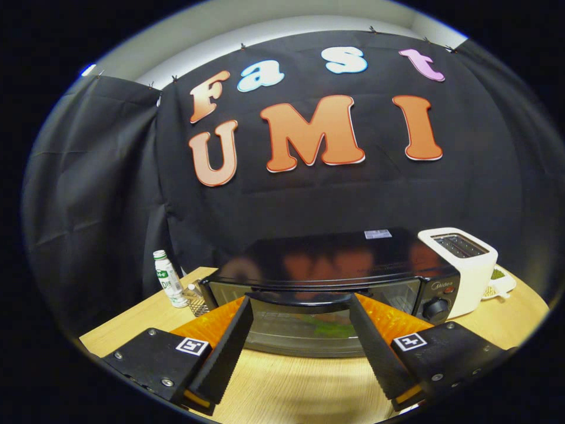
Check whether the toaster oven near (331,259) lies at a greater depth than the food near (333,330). yep
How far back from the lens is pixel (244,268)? In camera coordinates, pixel (244,268) has a depth of 24.4 cm.
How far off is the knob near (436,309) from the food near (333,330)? The segment joining the food near (333,330) and the knob near (436,309) has a length of 12.0 cm.
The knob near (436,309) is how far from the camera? The picture puts the knob near (436,309) at a depth of 12.7 cm.
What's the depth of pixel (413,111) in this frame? The depth of pixel (413,111) is 46.6 cm.
